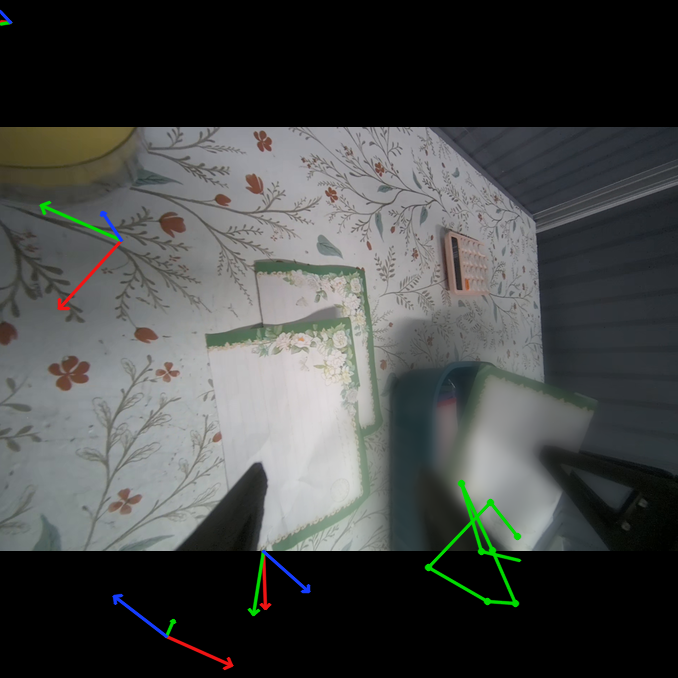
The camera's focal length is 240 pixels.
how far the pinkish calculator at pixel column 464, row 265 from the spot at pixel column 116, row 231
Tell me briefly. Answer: Roughly 40.0 centimeters.
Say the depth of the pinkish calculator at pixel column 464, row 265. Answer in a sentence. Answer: The depth is 36.7 centimeters.
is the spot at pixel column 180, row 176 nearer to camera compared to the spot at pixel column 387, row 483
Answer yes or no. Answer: Yes.
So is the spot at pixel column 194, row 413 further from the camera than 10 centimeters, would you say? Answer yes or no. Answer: Yes.
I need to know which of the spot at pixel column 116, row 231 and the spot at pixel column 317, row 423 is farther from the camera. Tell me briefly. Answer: The spot at pixel column 317, row 423.
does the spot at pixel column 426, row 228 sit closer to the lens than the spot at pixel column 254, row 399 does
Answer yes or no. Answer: No.
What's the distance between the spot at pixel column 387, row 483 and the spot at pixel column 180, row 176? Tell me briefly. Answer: roughly 32.6 centimeters
